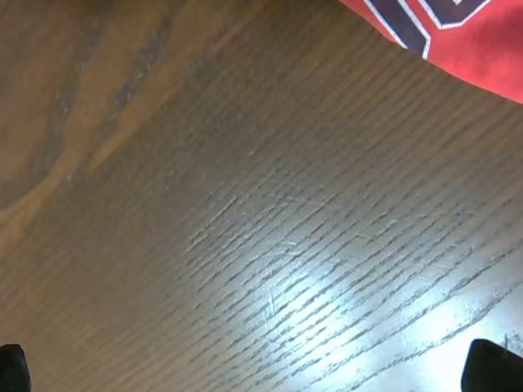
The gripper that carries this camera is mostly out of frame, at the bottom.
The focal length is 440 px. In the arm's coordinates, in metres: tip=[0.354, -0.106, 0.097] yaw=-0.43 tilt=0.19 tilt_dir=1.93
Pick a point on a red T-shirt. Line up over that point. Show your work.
Red T-shirt: pixel (486, 22)
Going straight down, the gripper lands at: (275, 223)
Error right in the image ~ 0.073 m
Error up in the image ~ 0.082 m
Image right, in the arm's axes = (cos(yaw), sin(yaw)) = (cos(-0.43), sin(-0.43)) = (0.909, -0.417)
Image up, in the arm's axes = (-sin(yaw), cos(yaw)) = (0.417, 0.909)
Move = error right * image right + error up * image up = 0.073 * (0.909, -0.417) + 0.082 * (0.417, 0.909) = (0.101, 0.044) m
New position = tip + move = (0.354, -0.106) + (0.101, 0.044) = (0.455, -0.062) m
Distance to move = sqrt(0.101**2 + 0.044**2) = 0.110 m
Lined up before the move (within 0.02 m)? 0.110 >= 0.02, so no
